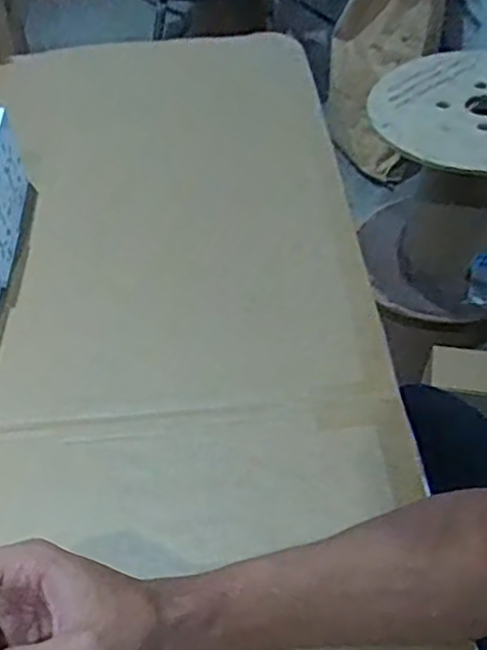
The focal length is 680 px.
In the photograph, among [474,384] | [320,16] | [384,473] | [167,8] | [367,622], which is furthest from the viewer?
[320,16]

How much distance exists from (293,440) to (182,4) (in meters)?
1.77

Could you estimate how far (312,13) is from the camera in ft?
8.40

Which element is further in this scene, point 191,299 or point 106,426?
point 191,299

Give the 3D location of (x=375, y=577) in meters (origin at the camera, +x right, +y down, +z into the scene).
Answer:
(0.075, 0.142, 0.374)

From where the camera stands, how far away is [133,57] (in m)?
0.95

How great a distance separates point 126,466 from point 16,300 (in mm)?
217

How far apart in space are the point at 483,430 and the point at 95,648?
49.9 centimetres

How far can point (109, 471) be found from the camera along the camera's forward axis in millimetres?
510

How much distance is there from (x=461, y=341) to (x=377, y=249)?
226mm

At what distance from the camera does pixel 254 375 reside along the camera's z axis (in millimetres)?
577

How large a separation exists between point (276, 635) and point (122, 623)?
10.2cm

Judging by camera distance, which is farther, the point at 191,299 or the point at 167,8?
the point at 167,8

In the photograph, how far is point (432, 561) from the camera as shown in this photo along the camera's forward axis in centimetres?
38.2

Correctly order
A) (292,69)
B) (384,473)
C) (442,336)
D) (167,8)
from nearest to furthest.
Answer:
(384,473)
(292,69)
(442,336)
(167,8)

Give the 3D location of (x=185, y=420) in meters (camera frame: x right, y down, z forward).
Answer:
(-0.047, 0.077, 0.541)

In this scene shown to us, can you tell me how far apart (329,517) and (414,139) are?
71.6 centimetres

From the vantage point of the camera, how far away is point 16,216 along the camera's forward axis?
0.71 m

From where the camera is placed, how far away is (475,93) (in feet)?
3.89

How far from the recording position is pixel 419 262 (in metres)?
1.29

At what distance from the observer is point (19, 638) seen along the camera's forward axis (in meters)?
0.33

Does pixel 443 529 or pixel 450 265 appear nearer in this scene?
pixel 443 529

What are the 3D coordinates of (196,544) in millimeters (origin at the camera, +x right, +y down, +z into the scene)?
(-33, 157, 469)
